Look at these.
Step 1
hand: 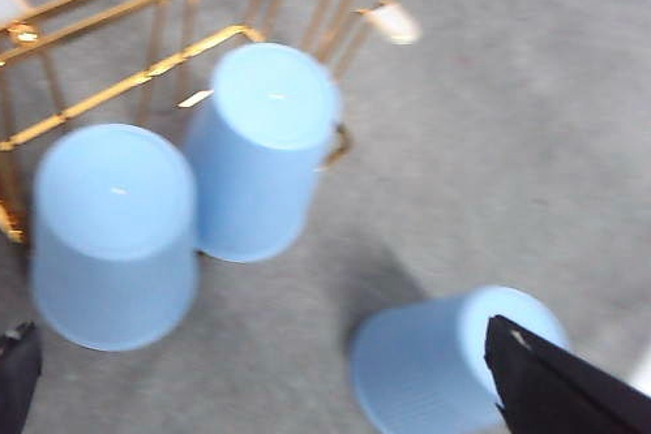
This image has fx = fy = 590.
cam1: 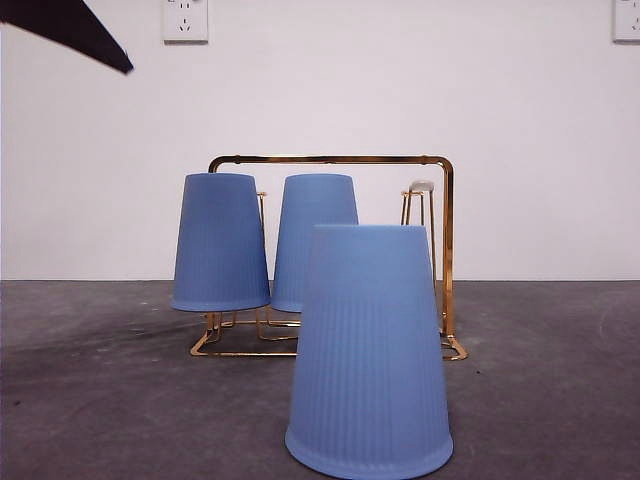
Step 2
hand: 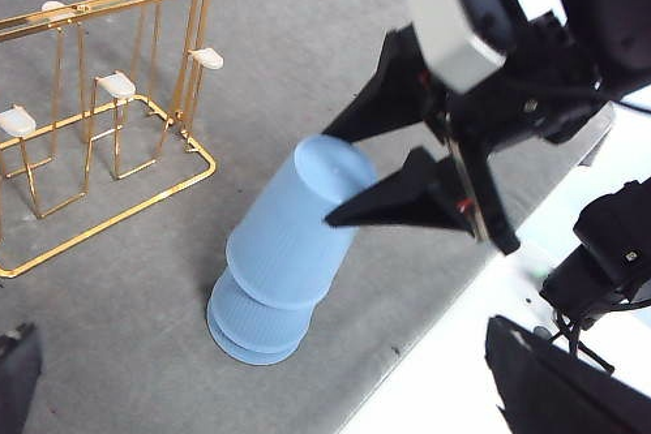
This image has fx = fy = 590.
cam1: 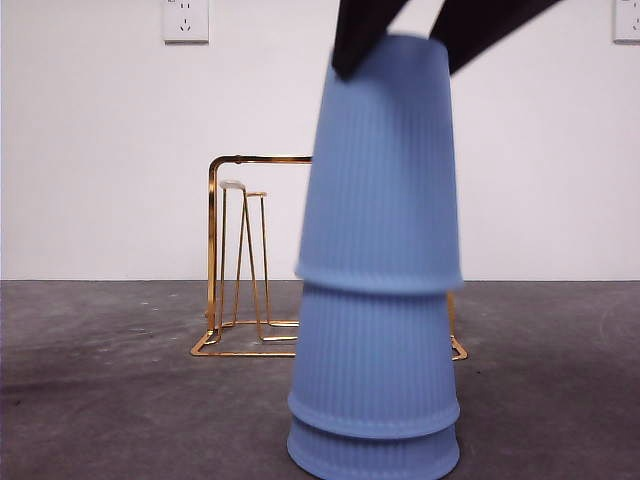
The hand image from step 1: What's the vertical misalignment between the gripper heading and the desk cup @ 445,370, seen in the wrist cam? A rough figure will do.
down: 4 in
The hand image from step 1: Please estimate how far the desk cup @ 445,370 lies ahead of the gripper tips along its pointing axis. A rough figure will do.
5 in
